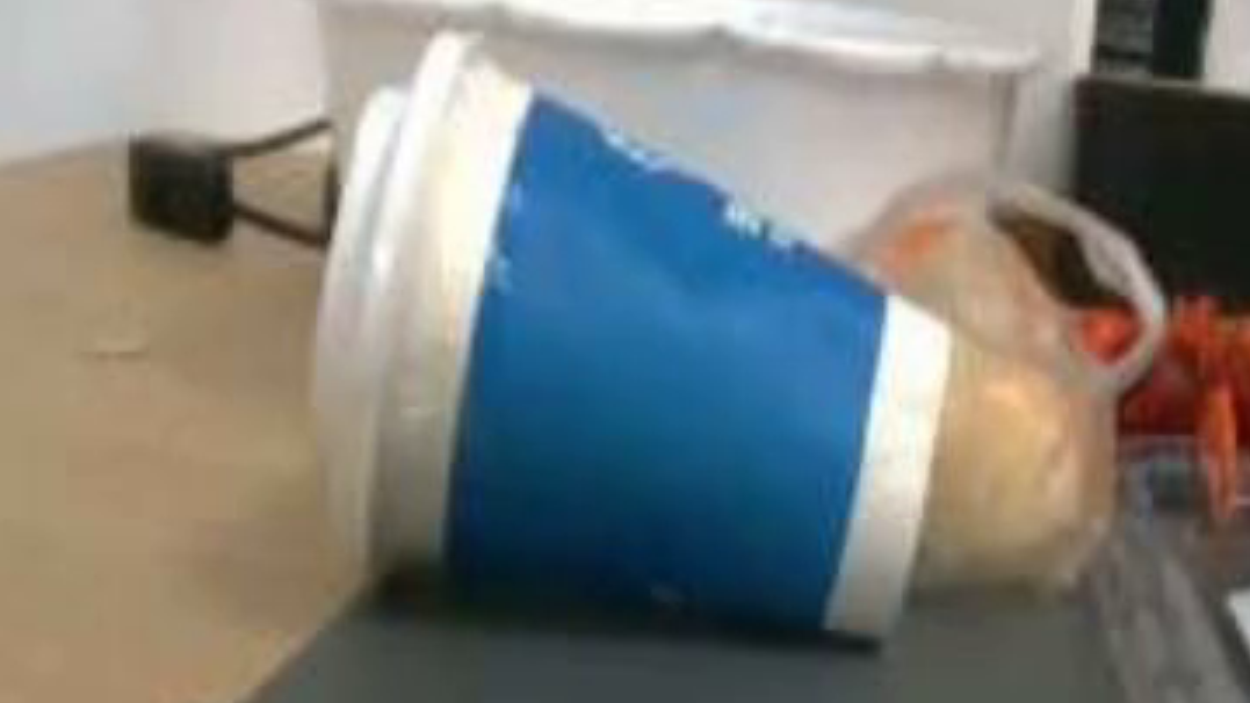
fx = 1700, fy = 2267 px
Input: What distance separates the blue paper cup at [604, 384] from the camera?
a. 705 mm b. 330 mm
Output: b
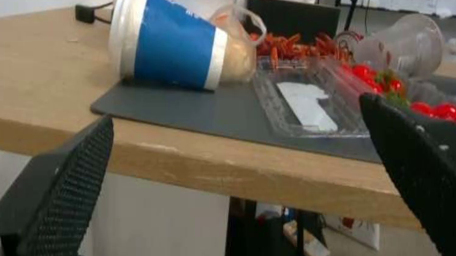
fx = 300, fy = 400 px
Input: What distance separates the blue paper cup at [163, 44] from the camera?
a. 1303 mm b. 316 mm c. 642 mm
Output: b
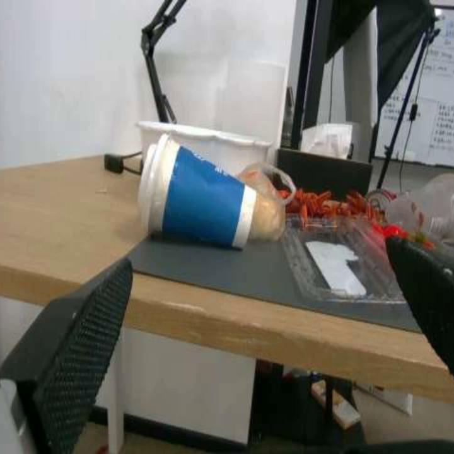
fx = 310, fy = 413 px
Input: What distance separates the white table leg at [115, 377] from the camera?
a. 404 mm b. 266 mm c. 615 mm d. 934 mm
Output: d
